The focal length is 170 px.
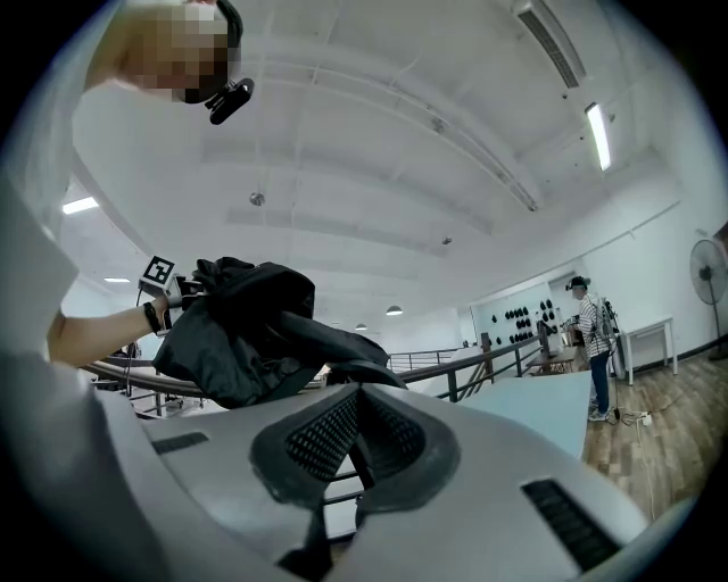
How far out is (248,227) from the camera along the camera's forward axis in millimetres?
2946

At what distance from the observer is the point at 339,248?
3989 mm

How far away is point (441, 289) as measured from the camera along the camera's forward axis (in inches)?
186.34

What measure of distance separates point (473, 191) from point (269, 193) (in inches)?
136.79

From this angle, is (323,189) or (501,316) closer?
(323,189)

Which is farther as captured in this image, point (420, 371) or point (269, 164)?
point (269, 164)

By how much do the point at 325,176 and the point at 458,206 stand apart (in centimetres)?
245.7

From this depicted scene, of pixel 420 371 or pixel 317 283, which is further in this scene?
pixel 317 283

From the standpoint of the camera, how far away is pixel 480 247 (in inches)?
144.98

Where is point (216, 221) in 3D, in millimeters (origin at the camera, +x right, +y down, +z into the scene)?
(-2857, -1427, 2555)

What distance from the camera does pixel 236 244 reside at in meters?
3.335

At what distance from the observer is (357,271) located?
4899mm

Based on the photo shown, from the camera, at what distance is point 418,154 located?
1914 mm

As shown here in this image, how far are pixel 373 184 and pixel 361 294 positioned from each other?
172.40 inches

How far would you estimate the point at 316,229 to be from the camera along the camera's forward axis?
10.653 ft

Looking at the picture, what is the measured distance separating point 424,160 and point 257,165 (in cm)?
228.7

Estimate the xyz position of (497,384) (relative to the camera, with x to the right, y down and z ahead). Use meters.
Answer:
(1.128, 0.765, 1.155)
